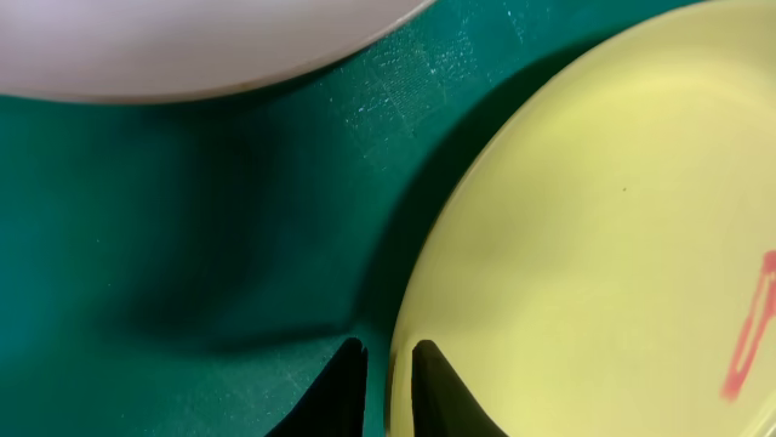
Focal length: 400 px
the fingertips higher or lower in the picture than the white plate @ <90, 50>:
lower
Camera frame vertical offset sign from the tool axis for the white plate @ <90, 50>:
up
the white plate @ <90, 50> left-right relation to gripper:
left
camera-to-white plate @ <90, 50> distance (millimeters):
72
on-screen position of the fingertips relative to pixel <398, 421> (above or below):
above
